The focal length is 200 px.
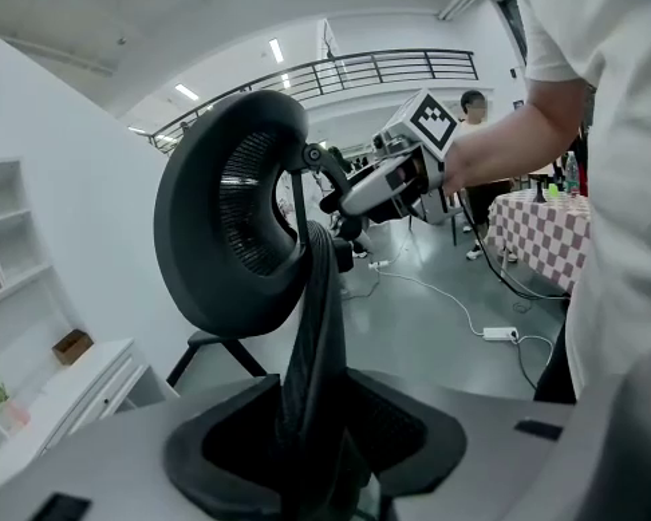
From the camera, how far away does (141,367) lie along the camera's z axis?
663 mm

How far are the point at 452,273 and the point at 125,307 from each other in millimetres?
2888

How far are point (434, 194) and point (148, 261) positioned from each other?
2.08 m

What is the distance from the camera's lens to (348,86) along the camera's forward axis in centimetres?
360.2

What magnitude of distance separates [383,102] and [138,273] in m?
4.96

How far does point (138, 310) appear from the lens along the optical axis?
118.9cm

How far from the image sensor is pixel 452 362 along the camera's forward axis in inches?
42.41

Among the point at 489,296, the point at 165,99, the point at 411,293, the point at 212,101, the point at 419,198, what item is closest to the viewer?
the point at 419,198

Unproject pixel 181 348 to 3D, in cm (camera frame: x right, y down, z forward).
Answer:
(-138.1, 85.8, 157.4)

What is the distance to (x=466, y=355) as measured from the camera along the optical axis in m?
1.07

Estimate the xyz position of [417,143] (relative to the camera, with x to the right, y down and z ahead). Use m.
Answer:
(0.110, -0.138, 0.213)

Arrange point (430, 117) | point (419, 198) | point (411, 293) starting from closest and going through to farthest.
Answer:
point (430, 117) < point (419, 198) < point (411, 293)

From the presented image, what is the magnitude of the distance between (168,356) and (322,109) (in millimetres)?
4694

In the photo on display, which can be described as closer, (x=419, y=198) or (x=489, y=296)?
(x=419, y=198)

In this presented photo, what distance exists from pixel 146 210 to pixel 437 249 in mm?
3324

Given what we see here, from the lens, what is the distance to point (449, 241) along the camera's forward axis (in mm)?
2570

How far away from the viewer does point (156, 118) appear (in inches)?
178.59

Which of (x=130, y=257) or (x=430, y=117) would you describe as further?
(x=130, y=257)

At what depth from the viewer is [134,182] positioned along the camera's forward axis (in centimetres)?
136.8

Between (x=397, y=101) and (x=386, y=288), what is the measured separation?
13.256 feet

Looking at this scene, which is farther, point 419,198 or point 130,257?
point 130,257

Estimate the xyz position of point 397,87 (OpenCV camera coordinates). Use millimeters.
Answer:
(1525, -3531, 3346)

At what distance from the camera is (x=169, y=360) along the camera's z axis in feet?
4.52
